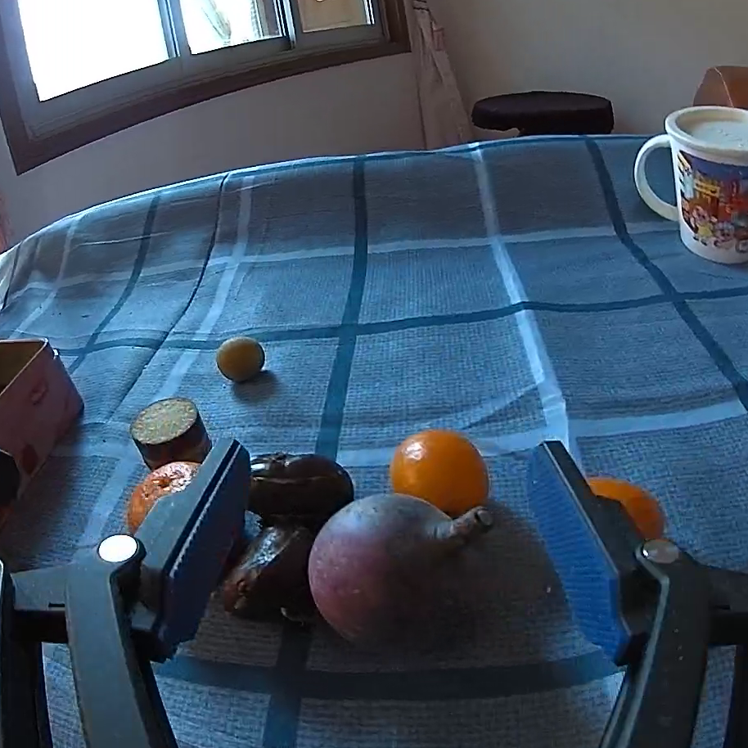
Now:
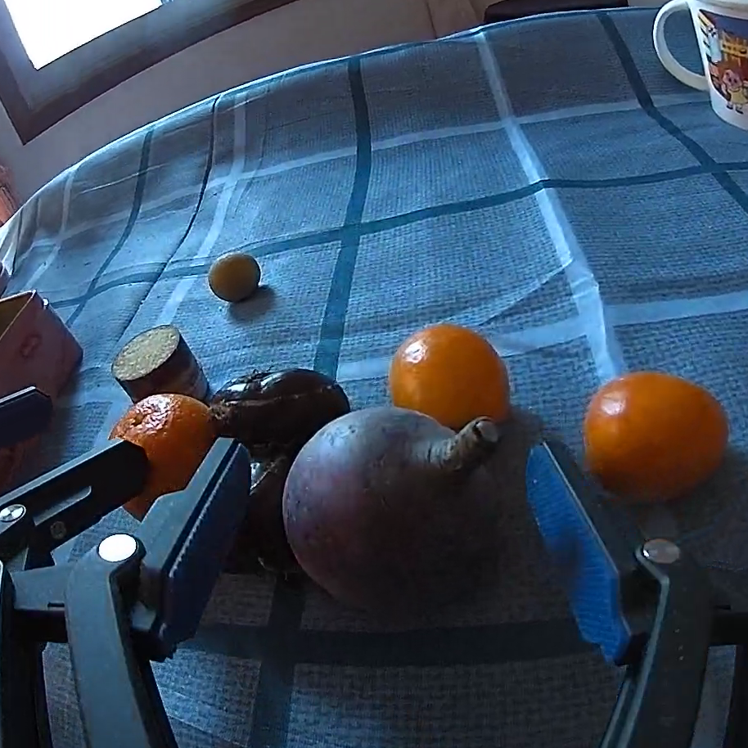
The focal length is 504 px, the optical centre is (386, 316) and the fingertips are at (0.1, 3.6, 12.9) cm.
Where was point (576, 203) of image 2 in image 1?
[551, 325]
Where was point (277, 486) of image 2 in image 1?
[300, 550]
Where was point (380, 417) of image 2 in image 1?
[395, 502]
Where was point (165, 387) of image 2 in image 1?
[182, 455]
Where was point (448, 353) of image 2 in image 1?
[443, 454]
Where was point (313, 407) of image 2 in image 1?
[328, 488]
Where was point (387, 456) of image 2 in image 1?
[406, 531]
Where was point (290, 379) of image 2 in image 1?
[309, 463]
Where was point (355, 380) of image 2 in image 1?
[353, 466]
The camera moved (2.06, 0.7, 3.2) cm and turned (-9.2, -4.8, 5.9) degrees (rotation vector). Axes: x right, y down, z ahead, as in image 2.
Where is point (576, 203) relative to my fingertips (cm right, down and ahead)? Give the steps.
Same point in image 1: (551, 325)
Lens distortion: too large to triangulate
Estimated depth: about 22.8 cm
Right of the camera: about 9.3 cm
Down from the camera: about -5.5 cm
Offset = (right, down, depth) - fingertips = (9.3, -5.5, 22.8) - (0.1, 3.6, 12.9) = (9.2, -9.1, 9.9) cm
Would closing now pinch that exact spot? no
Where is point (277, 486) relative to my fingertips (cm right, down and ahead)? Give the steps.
Same point in image 1: (300, 550)
Lens distortion: large, but it mostly cancels out here
Without the rotation = (300, 550) rotated by (9.2, 4.8, -5.9) degrees = (365, 461)
Shift in x = 365 - 277 = 88 px
Pixels from centre = 365 - 386 = -21 px
Depth = (focal length * move right - pixels from centre * move ahead) / shift = (504 * 2.06 - (-21) * 3.2) / 88 = (1038.24 - (-67.2)) / 88 = 1105.44 / 88 = 12.6 cm
Right of the camera: about -2.9 cm
Down from the camera: about 4.5 cm
Offset = (right, down, depth) - fingertips = (-2.9, 4.5, 12.6) - (0.1, 3.6, 12.9) = (-3.0, 0.9, -0.3) cm
Would closing now pinch that exact spot? maybe
